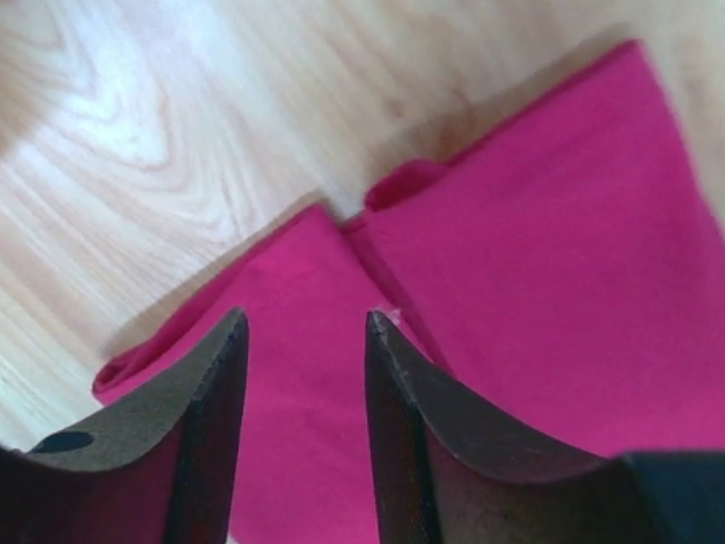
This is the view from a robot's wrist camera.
Is the target, the red cloth @ (555, 261), left or right of where the fingers are?
Answer:
right
